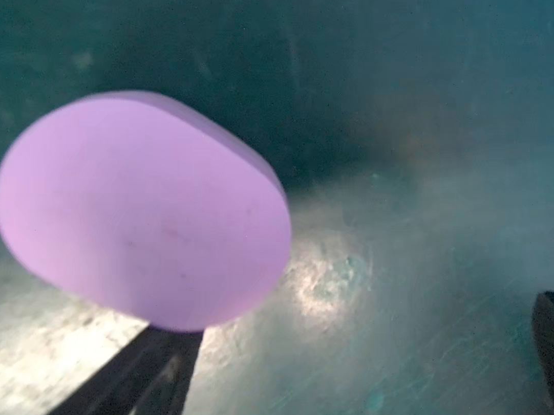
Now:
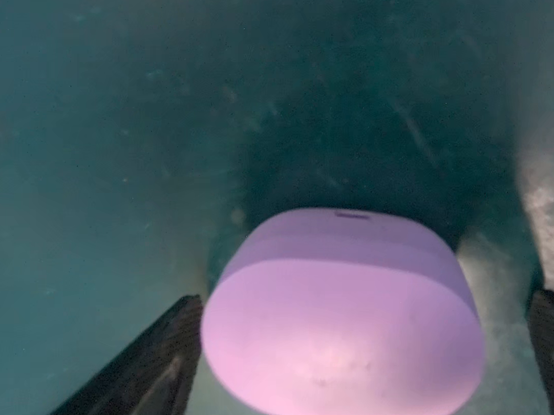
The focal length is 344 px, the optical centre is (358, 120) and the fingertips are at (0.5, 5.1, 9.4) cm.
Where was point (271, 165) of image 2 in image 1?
[150, 27]
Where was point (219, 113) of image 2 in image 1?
out of view
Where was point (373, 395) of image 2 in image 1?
[174, 271]
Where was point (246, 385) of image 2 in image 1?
[29, 214]
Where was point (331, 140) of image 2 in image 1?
[222, 33]
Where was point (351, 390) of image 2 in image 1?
[155, 259]
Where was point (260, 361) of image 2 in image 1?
[71, 194]
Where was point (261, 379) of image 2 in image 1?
[56, 215]
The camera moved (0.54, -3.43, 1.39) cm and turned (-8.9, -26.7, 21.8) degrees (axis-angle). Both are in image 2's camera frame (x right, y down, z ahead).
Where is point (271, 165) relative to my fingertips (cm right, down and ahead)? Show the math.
Same point in image 1: (150, 27)
Lens distortion: small
Without the rotation = (150, 27) rotated by (8.9, 26.7, -21.8) degrees = (299, 35)
Shift in y = 35 − 165 = -130 px
Pixels from centre = 35 − 120 = -85 px
Depth = (focal length × move down − pixels from centre × move ahead) / shift = (344 × (-3.43) − (-85) × 1.39) / (-130) = (-1179.92 − (-118.15)) / (-130) = -1061.77 / (-130) = 8.2 cm
Right of the camera = (x − centre x) × depth / focal length = (271 − 358) × 8.2 / 344 = -2.1 cm
Down from the camera = (y − centre y) × depth / focal length = (165 − 120) × 8.2 / 344 = 1.1 cm
From the fingertips = (right, down, depth) − fingertips = (-2.1, 1.1, 8.2) − (0.5, 5.1, 9.4) = (-2.6, -4.0, -1.2) cm
Is that point where the fingertips would close? no
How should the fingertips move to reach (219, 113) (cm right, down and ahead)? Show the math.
Same point in image 1: out of view, so can't triangulate
Depth ≈ 8.4 cm
Right of the camera = (x − centre x) × depth / focal length = (219 − 358) × 8.4 / 344 = -3.4 cm
Down from the camera = (y − centre y) × depth / focal length = (113 − 120) × 8.4 / 344 = -0.2 cm
From the fingertips = (right, down, depth) − fingertips = (-3.4, -0.2, 8.4) − (0.5, 5.1, 9.4) = (-3.9, -5.3, -1.0) cm
Is that point where the fingertips would close? no
